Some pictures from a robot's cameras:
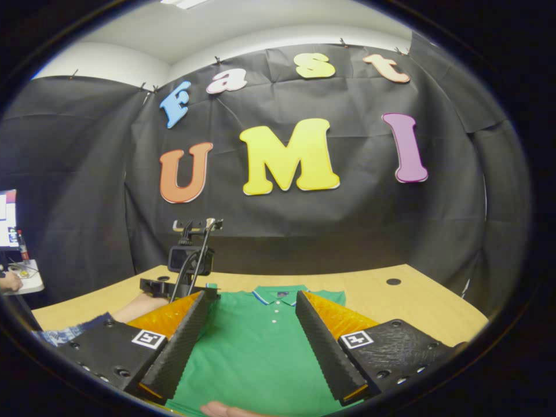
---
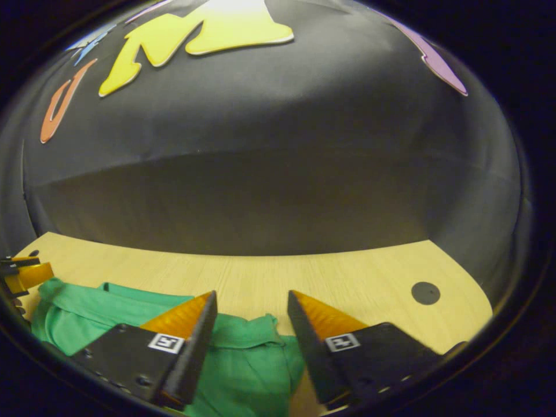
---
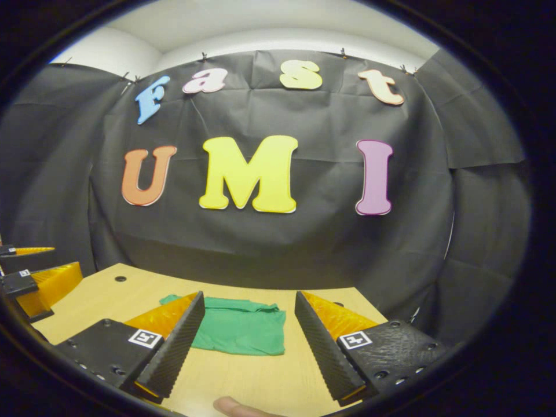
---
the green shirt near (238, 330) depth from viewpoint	40.0 cm
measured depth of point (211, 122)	65.3 cm
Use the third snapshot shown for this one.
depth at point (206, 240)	62.4 cm
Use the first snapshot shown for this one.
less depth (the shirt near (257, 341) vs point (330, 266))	the shirt near (257, 341)
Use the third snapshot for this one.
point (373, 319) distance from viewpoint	45.1 cm
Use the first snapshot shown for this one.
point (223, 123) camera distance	73.1 cm
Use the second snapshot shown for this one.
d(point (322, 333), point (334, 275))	16.6 cm
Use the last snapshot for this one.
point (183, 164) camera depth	64.7 cm
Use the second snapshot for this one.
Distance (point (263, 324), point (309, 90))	28.1 cm
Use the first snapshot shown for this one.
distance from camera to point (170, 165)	76.0 cm
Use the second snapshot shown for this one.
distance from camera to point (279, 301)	19.0 cm
